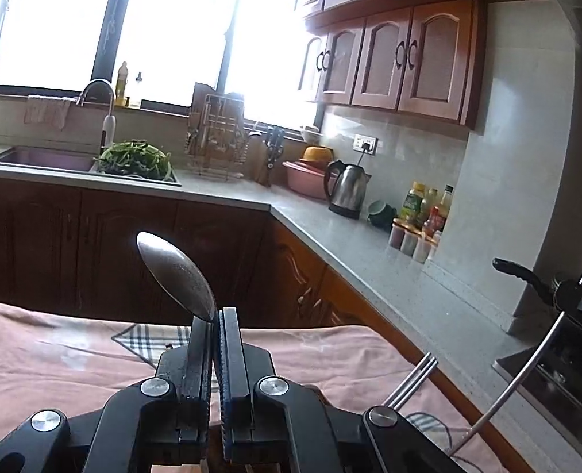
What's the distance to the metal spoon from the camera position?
approx. 100 mm
